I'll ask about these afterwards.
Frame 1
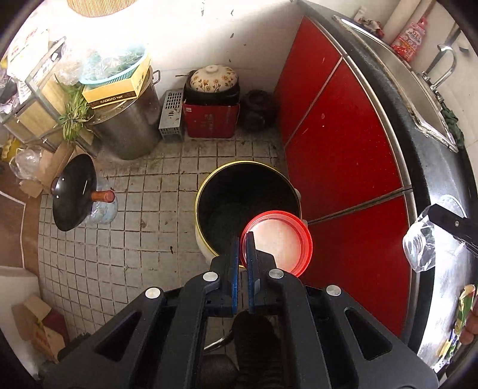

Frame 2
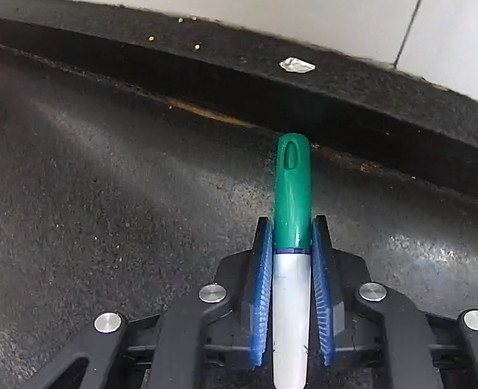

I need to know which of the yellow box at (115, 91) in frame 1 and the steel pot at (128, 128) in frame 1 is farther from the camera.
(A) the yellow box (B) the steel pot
(B) the steel pot
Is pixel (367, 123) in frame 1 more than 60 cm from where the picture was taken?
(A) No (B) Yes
(A) No
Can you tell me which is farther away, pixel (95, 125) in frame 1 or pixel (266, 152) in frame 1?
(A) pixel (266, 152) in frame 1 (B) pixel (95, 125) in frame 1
(A) pixel (266, 152) in frame 1
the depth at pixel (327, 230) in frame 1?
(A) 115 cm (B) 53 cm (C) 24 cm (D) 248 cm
(B) 53 cm
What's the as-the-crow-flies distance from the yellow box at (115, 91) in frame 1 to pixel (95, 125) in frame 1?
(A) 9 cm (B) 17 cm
(B) 17 cm
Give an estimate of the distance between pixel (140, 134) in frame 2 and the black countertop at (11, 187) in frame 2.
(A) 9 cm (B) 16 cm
(A) 9 cm
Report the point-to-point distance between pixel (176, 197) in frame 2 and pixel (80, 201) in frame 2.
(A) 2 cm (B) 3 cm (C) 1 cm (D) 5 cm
(D) 5 cm
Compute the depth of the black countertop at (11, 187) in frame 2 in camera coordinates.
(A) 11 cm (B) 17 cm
(B) 17 cm
